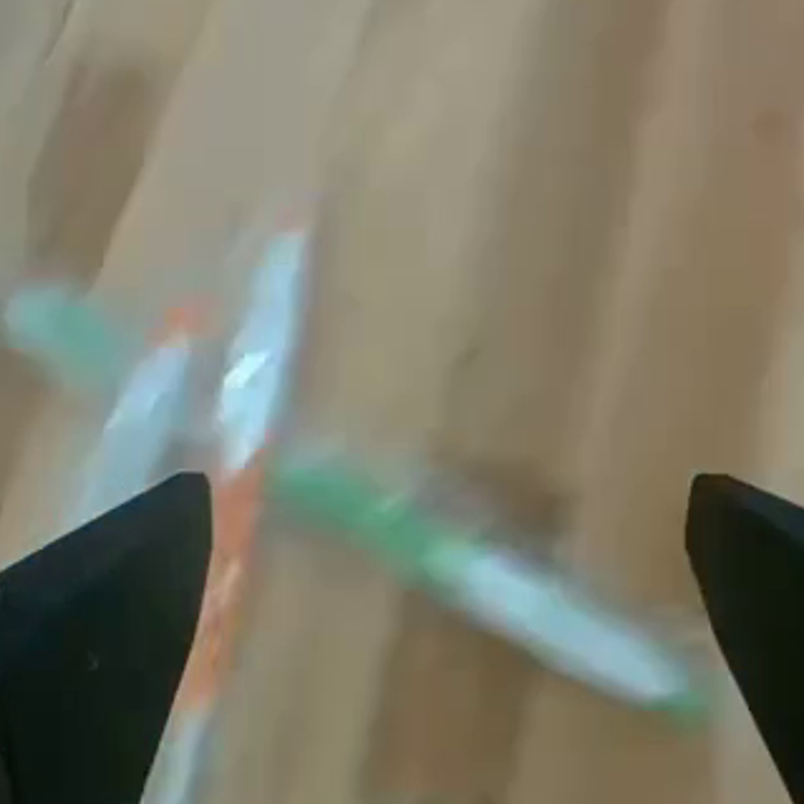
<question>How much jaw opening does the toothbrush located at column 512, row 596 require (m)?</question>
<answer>0.018</answer>
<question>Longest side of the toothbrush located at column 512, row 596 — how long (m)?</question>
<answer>0.114</answer>
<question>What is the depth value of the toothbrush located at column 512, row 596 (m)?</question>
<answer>0.192</answer>
